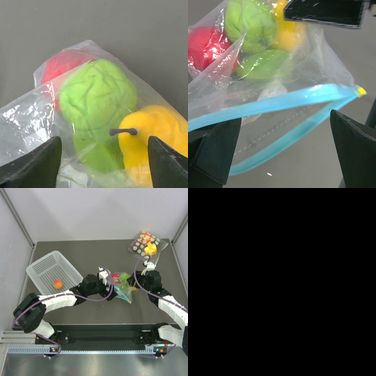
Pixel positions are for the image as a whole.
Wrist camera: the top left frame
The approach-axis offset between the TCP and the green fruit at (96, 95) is 4 cm.
